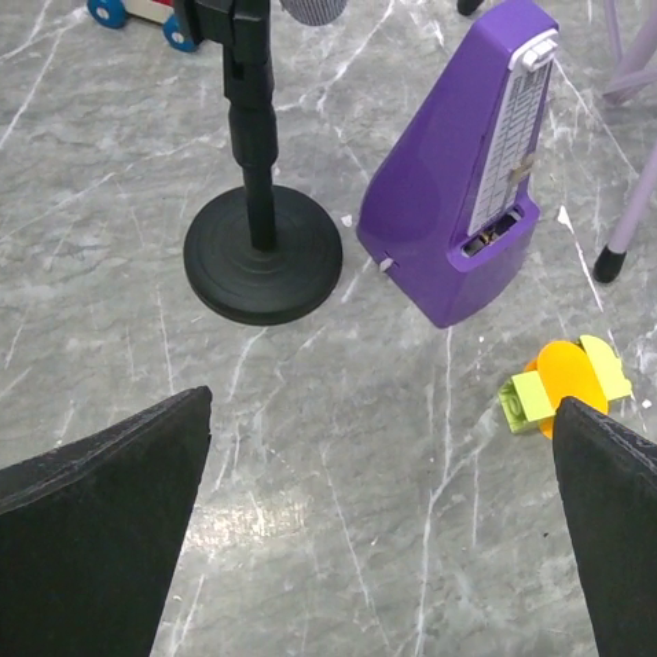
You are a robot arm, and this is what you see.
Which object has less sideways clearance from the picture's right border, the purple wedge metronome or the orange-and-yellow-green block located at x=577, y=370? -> the orange-and-yellow-green block
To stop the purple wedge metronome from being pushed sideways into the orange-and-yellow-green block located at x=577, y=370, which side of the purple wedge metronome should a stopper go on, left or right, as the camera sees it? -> right
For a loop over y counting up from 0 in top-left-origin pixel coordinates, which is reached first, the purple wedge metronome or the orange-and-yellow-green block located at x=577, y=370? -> the purple wedge metronome
